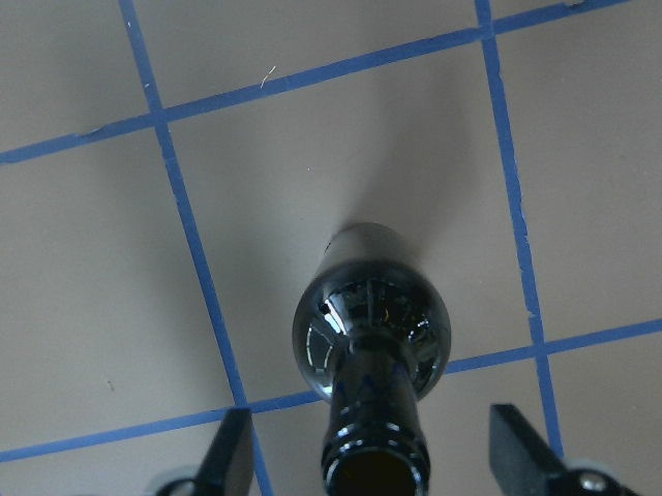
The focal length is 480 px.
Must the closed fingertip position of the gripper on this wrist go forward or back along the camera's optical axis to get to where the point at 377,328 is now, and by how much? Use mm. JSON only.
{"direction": "forward", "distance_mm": 33}

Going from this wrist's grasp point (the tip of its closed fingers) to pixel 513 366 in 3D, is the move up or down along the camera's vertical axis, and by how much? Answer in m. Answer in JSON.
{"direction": "down", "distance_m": 0.035}

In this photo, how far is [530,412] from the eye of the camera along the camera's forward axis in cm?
38.0

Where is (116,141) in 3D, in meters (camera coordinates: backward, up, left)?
(-0.355, 0.077, 0.164)

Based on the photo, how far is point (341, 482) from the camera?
0.392 ft

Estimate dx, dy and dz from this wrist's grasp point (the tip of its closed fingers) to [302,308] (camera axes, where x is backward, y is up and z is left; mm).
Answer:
(-54, 32, 26)

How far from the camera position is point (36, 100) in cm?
35.2

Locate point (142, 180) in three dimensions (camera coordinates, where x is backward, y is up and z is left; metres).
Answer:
(-0.360, 0.049, 0.147)

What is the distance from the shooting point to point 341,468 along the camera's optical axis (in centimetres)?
12.0

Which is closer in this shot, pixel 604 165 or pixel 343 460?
pixel 343 460

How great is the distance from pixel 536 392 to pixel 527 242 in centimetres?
12.2

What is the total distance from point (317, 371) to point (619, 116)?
0.931ft

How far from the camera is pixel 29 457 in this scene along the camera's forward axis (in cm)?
41.1

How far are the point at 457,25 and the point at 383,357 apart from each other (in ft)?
0.841

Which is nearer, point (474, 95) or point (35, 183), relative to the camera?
point (474, 95)

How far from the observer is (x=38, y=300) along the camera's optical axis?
1.256 ft

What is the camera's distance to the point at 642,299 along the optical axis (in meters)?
0.358

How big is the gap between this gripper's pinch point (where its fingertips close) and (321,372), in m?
0.046

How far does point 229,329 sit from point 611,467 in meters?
0.330

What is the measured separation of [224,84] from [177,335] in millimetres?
198

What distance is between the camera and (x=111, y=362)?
0.390m

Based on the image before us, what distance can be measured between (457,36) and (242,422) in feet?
0.966

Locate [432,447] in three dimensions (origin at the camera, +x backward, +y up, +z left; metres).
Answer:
(-0.390, -0.166, -0.078)

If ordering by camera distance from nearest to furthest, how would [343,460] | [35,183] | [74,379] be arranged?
[343,460]
[35,183]
[74,379]

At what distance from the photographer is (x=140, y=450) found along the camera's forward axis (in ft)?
1.327

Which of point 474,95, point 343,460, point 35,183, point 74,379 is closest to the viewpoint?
point 343,460
